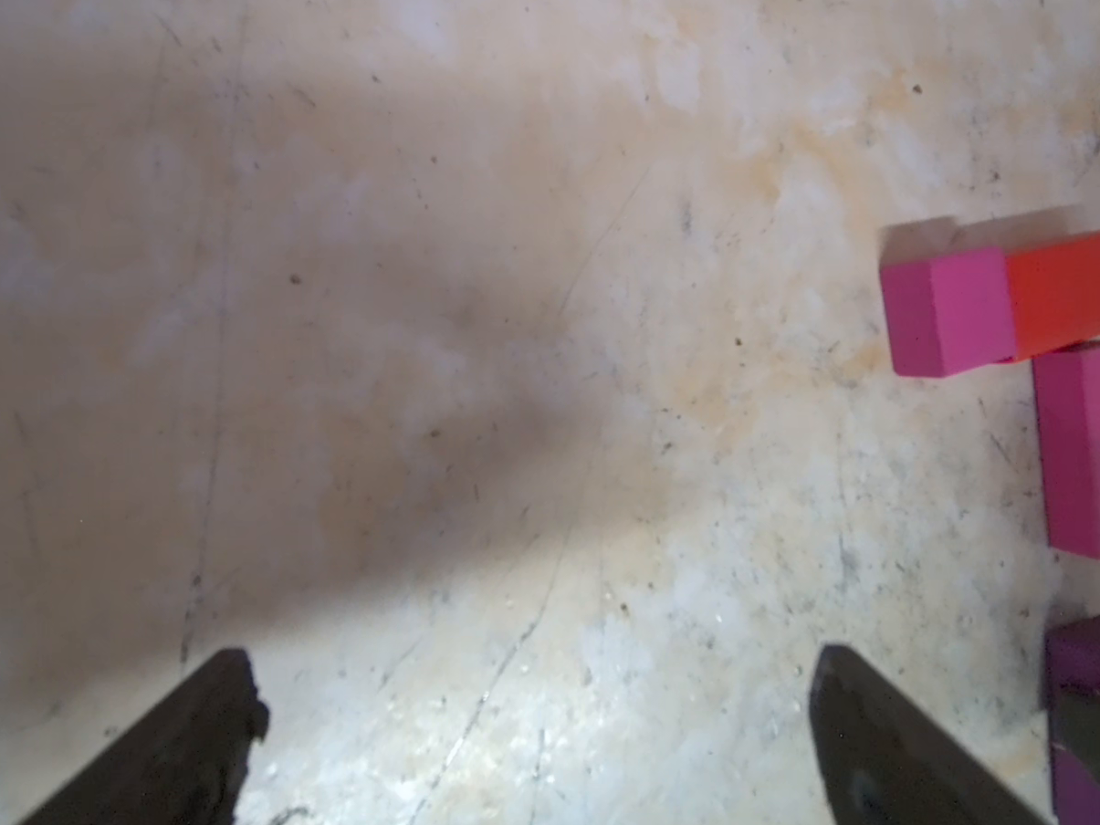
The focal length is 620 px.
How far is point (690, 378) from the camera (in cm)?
15.1
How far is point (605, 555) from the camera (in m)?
0.142
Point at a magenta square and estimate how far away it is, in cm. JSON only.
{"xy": [947, 314], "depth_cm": 16.3}
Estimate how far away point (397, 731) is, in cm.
12.5
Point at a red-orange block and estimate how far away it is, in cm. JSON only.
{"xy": [1070, 288], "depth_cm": 18.2}
